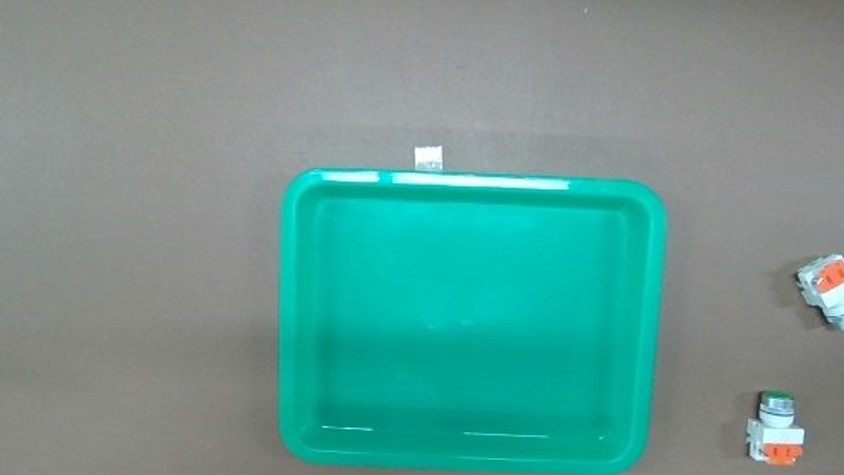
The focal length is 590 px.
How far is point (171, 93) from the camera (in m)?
0.52
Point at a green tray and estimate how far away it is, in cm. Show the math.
Pixel: (470, 313)
Edge pixels: (280, 314), (657, 329)
Size in the image = √((657 - 280)² + (329 - 314)²) = 377 px
True size ≈ 33.0 cm
Depth = focal length × true size / size in the image = 590 × 33.0 / 377 = 51.6 cm
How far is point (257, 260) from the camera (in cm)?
54.2
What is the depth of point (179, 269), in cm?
54.4
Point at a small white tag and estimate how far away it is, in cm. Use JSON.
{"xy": [431, 153], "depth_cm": 52.8}
